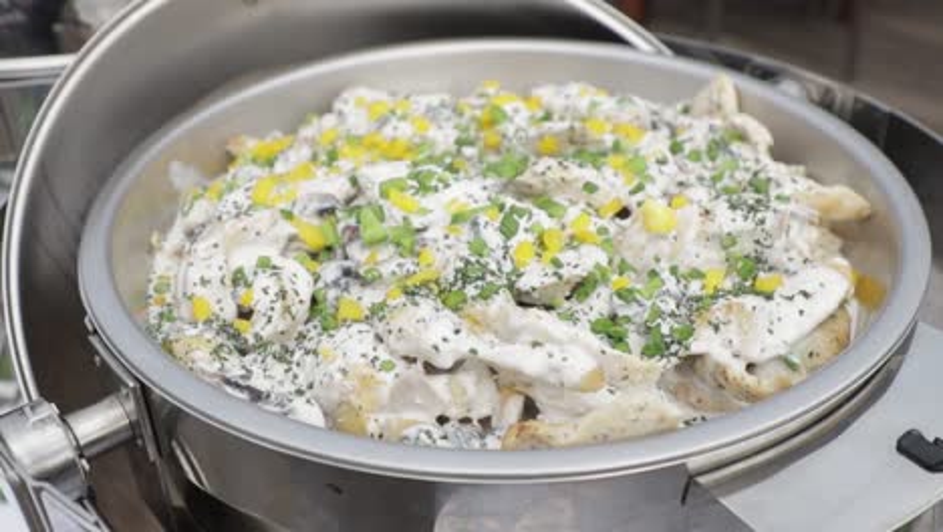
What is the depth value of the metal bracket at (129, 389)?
About 60.8cm.

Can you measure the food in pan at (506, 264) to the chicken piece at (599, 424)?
About 12.1cm.

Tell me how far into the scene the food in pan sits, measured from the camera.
About 67.9cm.

